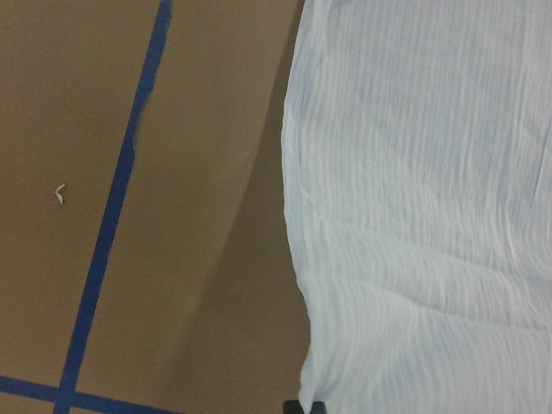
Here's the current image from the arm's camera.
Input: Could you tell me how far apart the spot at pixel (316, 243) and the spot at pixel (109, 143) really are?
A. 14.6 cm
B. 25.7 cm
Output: A
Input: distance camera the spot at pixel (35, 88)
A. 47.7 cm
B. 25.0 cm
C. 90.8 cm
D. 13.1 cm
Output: B
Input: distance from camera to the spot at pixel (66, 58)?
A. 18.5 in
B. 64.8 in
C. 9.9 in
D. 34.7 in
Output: C
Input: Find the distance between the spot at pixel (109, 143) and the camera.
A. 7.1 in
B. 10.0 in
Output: B
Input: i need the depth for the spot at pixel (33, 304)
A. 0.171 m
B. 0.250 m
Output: B
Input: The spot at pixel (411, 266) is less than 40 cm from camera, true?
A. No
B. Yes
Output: B
